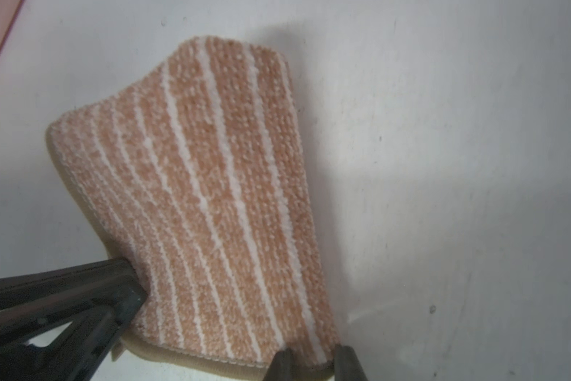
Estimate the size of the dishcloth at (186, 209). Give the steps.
True size ≈ 11.4 cm
Opposite edges: (160, 64), (217, 372)
Size in pixels = √((217 - 160)² + (372 - 64)²) = 313 px
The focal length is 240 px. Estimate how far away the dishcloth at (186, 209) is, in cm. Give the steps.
Depth = focal length × true size / size in pixels = 240 × 11.4 / 313 = 8.7 cm
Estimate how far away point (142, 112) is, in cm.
8.4
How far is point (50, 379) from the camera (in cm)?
10.1
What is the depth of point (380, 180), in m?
0.092
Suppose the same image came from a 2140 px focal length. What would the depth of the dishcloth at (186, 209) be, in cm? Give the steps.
Depth = focal length × true size / size in pixels = 2140 × 11.4 / 313 = 77.9 cm
